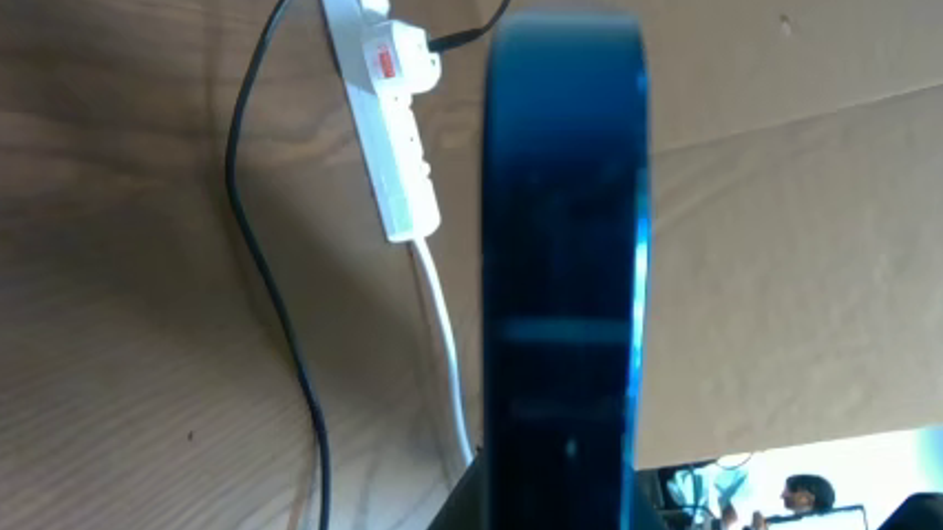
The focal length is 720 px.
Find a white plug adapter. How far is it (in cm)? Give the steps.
Location: (389, 69)
Opposite edges: (349, 104), (436, 80)
Size in the image = √((436 - 349)² + (104 - 80)²) = 90 px
True size ≈ 6.4 cm
Distance = focal length · true size / size in the image = 720 · 6.4 / 90 = 51.2 cm
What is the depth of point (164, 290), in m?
0.299
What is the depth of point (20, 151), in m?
0.248
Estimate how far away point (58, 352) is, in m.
0.246
